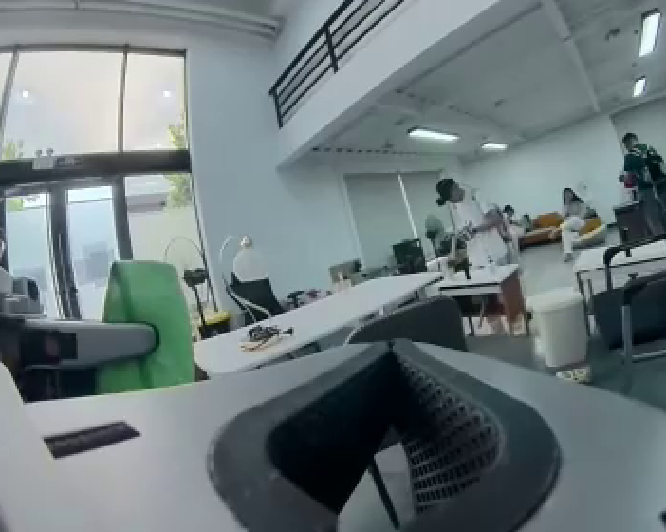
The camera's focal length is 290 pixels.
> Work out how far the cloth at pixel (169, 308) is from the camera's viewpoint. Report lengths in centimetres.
24.7
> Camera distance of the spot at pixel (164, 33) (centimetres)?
312.8
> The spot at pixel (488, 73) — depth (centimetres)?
263.0
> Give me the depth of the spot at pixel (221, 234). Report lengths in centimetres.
383.6
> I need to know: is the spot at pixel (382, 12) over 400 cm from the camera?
no
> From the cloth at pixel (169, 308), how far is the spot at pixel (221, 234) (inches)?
152.0
